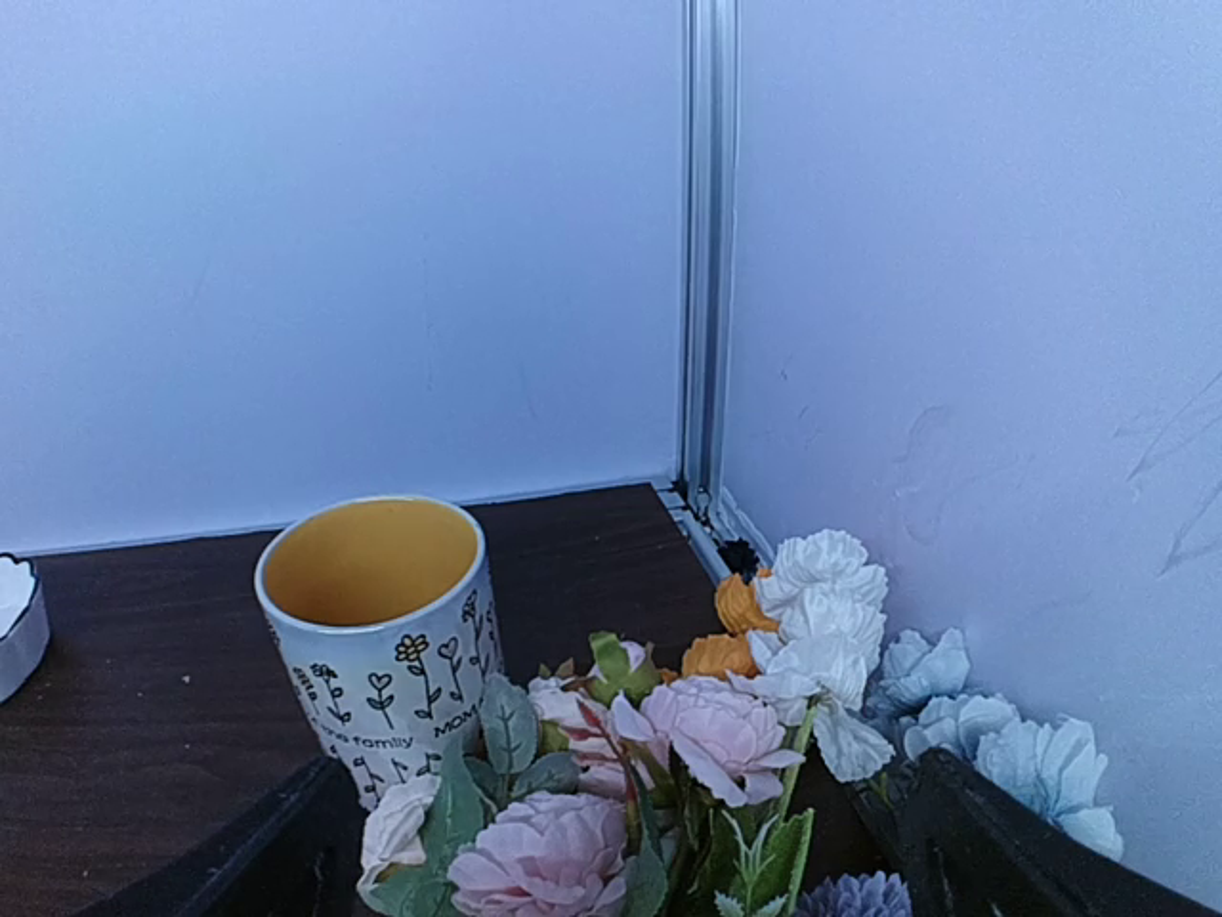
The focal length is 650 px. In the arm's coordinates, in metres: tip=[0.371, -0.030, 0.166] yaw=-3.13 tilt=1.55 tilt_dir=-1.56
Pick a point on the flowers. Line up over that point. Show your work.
Flowers: pixel (669, 765)
Where the gripper would land: below the picture
Offset right in the picture ≈ 0.012 m
Offset up in the picture ≈ 0.065 m
Picture right, in the arm's axes = (cos(yaw), sin(yaw)) = (cos(-3.13), sin(-3.13)) = (-1.000, -0.012)
Picture up, in the arm's axes = (-sin(yaw), cos(yaw)) = (0.012, -1.000)
Move = offset right × picture right + offset up × picture up = 0.012 × (-1.000, -0.012) + 0.065 × (0.012, -1.000) = (-0.011, -0.065) m
Goal = tip + move = (0.371, -0.030) + (-0.011, -0.065) = (0.360, -0.095) m
Length of the move = √((-0.011)² + (-0.065)²) = 0.066 m
Lined up to begin with (within 0.02 m)? 0.066 ≥ 0.02, so no
